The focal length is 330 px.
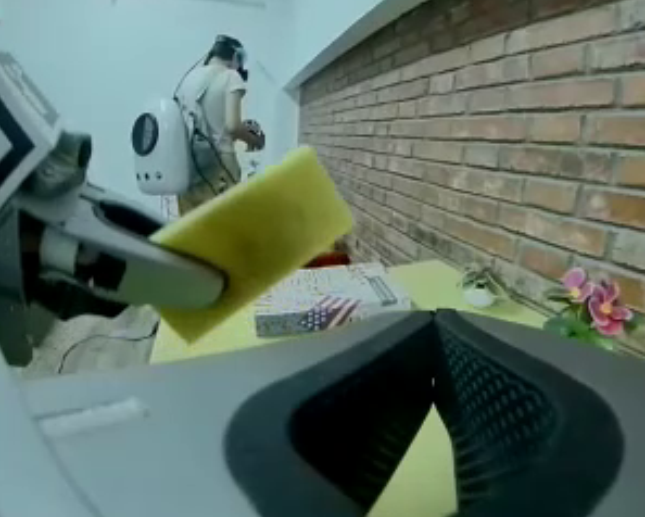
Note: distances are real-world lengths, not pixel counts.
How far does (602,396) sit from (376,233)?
117.3 cm

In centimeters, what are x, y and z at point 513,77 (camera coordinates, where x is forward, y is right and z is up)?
(47.8, 34.8, 33.5)

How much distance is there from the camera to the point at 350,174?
4.746 ft

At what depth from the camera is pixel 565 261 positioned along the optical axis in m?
0.451

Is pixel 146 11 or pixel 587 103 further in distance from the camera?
pixel 146 11

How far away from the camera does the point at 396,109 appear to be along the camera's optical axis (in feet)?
3.171

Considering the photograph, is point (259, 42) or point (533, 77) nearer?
point (533, 77)

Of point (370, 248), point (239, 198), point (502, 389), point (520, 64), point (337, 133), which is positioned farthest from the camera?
point (337, 133)

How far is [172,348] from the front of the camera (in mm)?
519

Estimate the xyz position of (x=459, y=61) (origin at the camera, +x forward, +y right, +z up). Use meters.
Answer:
(0.625, 0.301, 0.455)

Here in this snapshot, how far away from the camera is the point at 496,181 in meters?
0.580

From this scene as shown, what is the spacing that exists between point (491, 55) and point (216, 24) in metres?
2.609

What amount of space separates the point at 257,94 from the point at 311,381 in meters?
2.865

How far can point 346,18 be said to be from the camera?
96.4cm

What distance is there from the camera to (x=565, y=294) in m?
0.344

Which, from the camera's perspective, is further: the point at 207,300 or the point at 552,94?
the point at 552,94

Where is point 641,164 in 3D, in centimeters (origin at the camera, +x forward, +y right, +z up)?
(28.8, 41.7, 10.1)

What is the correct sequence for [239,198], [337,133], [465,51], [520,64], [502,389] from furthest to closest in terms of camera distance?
[337,133] → [465,51] → [520,64] → [239,198] → [502,389]

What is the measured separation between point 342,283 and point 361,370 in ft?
1.802

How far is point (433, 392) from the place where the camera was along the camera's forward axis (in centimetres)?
11.3

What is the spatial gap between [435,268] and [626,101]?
0.555 meters

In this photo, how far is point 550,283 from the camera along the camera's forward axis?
49.0 cm

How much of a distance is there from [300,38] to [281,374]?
2.159 metres
